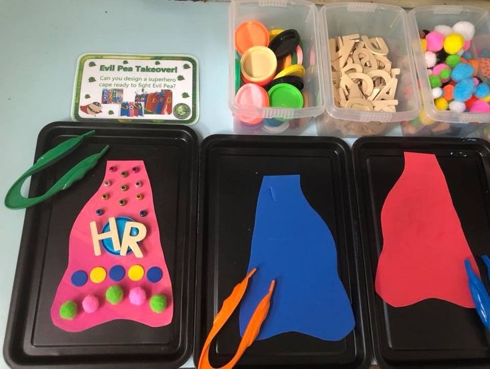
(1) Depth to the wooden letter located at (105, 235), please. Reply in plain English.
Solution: The range from the camera to the wooden letter located at (105, 235) is 758 millimetres.
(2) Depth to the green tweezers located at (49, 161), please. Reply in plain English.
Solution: The range from the camera to the green tweezers located at (49, 161) is 779 millimetres.
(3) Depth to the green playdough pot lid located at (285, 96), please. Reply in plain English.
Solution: The range from the camera to the green playdough pot lid located at (285, 96) is 813 millimetres.
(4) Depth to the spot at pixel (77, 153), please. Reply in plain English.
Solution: The range from the camera to the spot at pixel (77, 153) is 809 millimetres.
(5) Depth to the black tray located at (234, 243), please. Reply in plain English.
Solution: The range from the camera to the black tray located at (234, 243) is 775 millimetres.
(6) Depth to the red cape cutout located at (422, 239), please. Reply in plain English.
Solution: The range from the camera to the red cape cutout located at (422, 239) is 797 millimetres.
